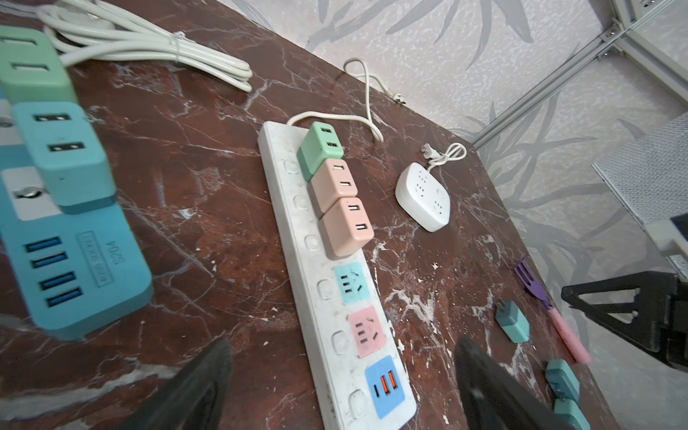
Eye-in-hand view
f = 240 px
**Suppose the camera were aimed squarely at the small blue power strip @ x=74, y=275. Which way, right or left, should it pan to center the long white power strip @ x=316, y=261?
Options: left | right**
right

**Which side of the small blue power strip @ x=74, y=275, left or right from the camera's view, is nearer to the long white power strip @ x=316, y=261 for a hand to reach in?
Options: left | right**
right

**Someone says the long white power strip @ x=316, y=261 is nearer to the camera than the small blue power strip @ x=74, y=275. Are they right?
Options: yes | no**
no

